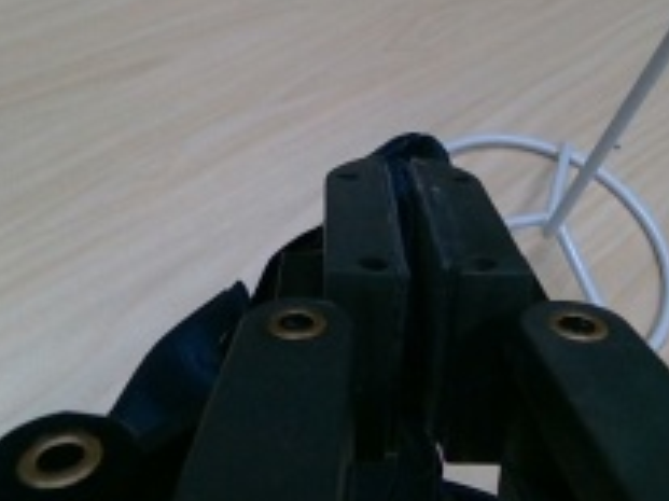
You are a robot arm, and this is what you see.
How far does the surface at x=470, y=121 sit from the surface at x=505, y=105? Approx. 25mm
What's the depth of the surface at x=315, y=315 in this frame? Approx. 78mm
what is distance of the surface at x=66, y=363 to the camera Approx. 275mm
Camera-to-surface at x=470, y=121 range? Approx. 369mm
